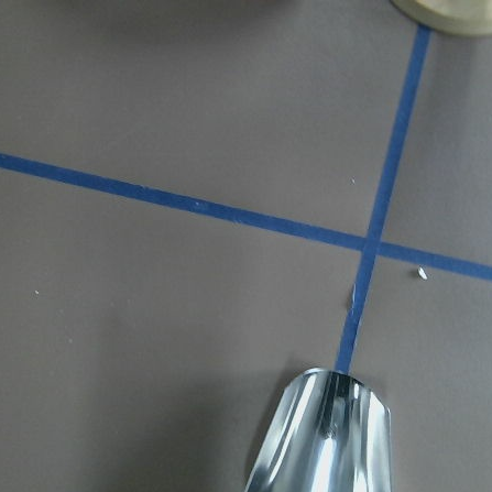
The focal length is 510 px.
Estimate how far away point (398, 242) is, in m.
0.353
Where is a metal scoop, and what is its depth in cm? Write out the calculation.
Position in the image: (321, 473)
Endpoints: (261, 448), (389, 448)
Apparent size = 389 - 261 = 128 px
True size ≈ 8.6 cm
Depth = focal length * true size / apparent size = 510 * 8.6 / 128 = 34.3 cm
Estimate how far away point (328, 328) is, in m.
0.351
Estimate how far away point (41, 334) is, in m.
0.349
